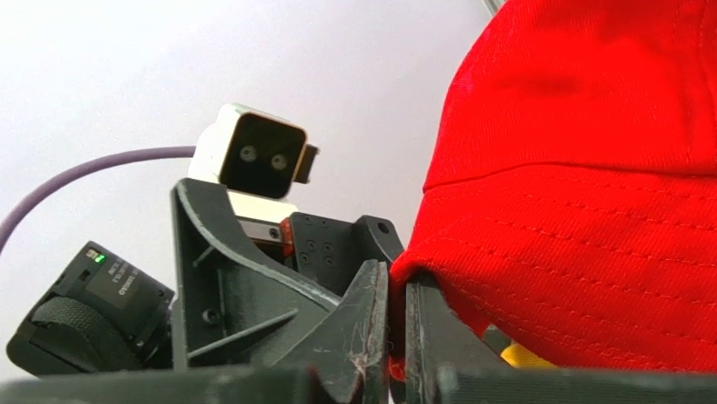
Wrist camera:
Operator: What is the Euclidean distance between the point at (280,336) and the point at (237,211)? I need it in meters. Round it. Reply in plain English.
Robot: A string stretched from the point at (280,336) to the point at (237,211) would measure 0.10 meters.
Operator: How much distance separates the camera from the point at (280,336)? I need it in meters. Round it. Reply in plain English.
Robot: Relative to the camera, the point at (280,336) sits at a depth of 0.20 meters.
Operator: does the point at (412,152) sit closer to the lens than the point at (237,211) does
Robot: no
